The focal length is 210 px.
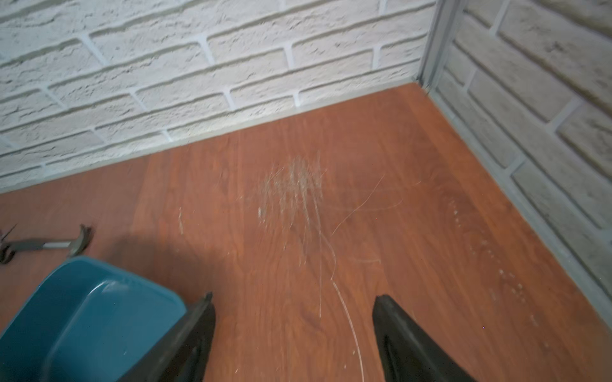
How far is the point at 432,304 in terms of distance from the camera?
0.244 meters

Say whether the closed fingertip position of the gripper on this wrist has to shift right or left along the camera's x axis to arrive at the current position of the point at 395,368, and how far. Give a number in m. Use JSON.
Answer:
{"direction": "right", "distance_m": 0.035}

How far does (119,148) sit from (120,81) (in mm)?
162

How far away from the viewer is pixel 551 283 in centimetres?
23.5

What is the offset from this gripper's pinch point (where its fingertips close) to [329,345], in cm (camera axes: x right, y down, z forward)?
(3.7, 11.6, 14.7)

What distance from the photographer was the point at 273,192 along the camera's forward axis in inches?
14.14

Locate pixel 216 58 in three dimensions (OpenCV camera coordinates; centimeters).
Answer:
(-13.9, -21.1, 37.6)

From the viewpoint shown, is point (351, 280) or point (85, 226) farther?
point (85, 226)

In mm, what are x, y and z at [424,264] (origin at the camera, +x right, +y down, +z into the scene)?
(159, 89, 266)

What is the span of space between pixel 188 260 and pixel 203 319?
28.7 centimetres

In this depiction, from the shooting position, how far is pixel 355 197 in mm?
327

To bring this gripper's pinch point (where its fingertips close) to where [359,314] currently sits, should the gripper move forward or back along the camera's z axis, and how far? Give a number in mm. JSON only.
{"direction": "forward", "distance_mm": 157}

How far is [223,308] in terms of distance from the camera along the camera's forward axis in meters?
0.282

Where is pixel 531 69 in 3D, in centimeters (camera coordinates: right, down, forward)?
(28.6, -13.4, 26.0)

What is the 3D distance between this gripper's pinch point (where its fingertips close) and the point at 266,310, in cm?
20.4

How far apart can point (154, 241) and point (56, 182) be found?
13.76 inches

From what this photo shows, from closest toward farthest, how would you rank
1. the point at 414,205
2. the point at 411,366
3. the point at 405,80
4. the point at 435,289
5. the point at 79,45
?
the point at 411,366 < the point at 435,289 < the point at 414,205 < the point at 79,45 < the point at 405,80

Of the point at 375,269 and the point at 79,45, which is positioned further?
the point at 79,45

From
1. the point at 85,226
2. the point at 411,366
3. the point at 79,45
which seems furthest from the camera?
the point at 85,226

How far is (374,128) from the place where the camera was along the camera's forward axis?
393mm

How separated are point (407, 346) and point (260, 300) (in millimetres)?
243

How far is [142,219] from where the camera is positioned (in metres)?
0.381

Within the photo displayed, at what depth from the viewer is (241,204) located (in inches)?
14.09

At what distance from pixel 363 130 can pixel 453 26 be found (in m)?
0.208

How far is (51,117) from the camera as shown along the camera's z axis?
1.367 feet

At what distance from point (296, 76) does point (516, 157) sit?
0.365 meters
